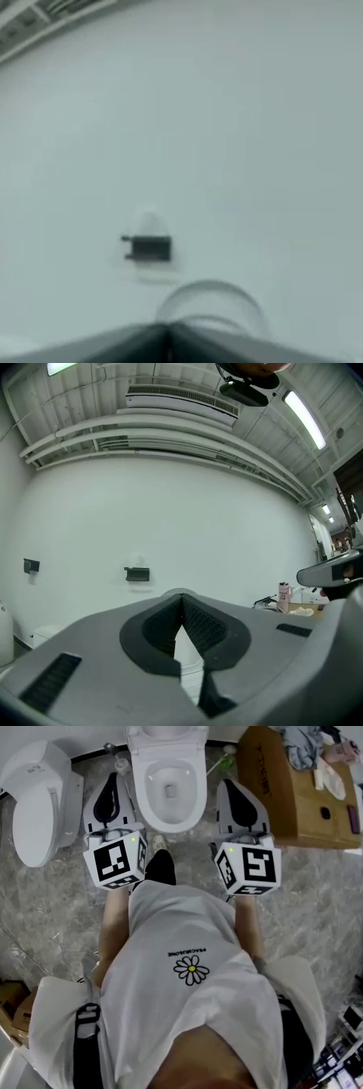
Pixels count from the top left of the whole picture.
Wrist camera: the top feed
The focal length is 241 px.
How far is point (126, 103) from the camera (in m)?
1.10
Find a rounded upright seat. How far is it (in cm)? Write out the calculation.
Pixel: (210, 299)
Edges: (166, 296), (261, 313)
Size in pixels = √((261 − 166)² + (313 − 296)²) = 97 px
True size ≈ 27.5 cm
Depth = focal length × true size ÷ size in pixels = 241 × 27.5 ÷ 97 = 68.3 cm
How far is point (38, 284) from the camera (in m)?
1.14
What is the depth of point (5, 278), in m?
1.25
